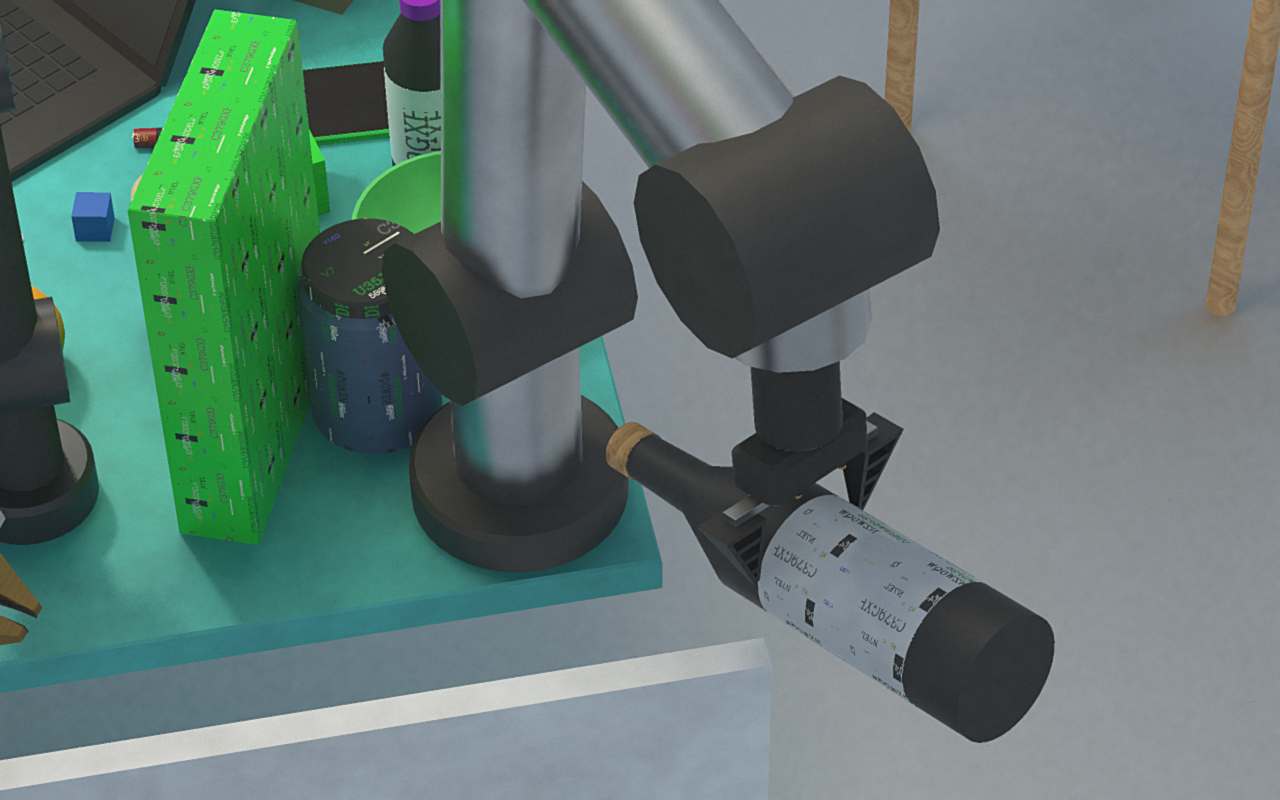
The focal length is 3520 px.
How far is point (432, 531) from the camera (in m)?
2.257
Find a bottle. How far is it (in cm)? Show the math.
Pixel: (866, 593)
Edges: (788, 625), (860, 509)
Size in the image = √((860 − 788)² + (625 − 509)²) = 137 px
Physical size ≈ 7.5 cm
Distance from the camera = focal length × physical size / size in the image = 3520 × 7.5 / 137 = 192.7 cm
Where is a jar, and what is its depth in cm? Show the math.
Pixel: (359, 342)
Edges: (345, 221), (385, 452)
Size in the image = √((385 − 345)² + (452 − 221)²) = 234 px
Physical size ≈ 15.8 cm
Distance from the camera = focal length × physical size / size in the image = 3520 × 15.8 / 234 = 237.7 cm
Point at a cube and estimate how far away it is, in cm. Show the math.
Pixel: (93, 216)
Edges: (93, 192), (93, 241)
Size in the image = 241 − 192 = 49 px
Physical size ≈ 3.4 cm
Distance from the camera = focal length × physical size / size in the image = 3520 × 3.4 / 49 = 244.2 cm
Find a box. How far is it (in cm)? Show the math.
Pixel: (229, 273)
Edges: (204, 35), (258, 544)
Size in the image = √((258 − 204)² + (544 − 35)²) = 512 px
Physical size ≈ 33.4 cm
Distance from the camera = focal length × physical size / size in the image = 3520 × 33.4 / 512 = 229.6 cm
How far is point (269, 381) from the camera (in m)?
2.235
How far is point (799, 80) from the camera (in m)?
3.502
